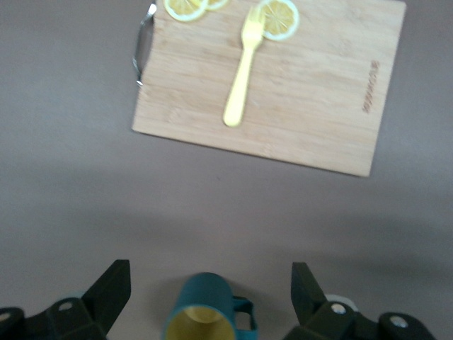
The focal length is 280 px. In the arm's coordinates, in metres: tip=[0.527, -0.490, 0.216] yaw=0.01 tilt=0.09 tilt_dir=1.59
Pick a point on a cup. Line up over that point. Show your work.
Cup: at (206, 314)
Where the gripper would land: (222, 216)
Offset right in the image: about -0.025 m
Offset up in the image: about -0.139 m
Image right, in the arm's axes = (cos(yaw), sin(yaw)) = (cos(0.01), sin(0.01)) = (1.000, 0.010)
Image up, in the arm's axes = (-sin(yaw), cos(yaw)) = (-0.010, 1.000)
Move = offset right * image right + offset up * image up = -0.025 * (1.000, 0.010) + (-0.139) * (-0.010, 1.000) = (-0.024, -0.139) m
Goal = tip + move = (0.527, -0.490) + (-0.024, -0.139) = (0.503, -0.629) m
Distance to move = sqrt((-0.024)^2 + (-0.139)^2) = 0.141 m
Already lined up (within 0.02 m)? 0.141 >= 0.02, so no
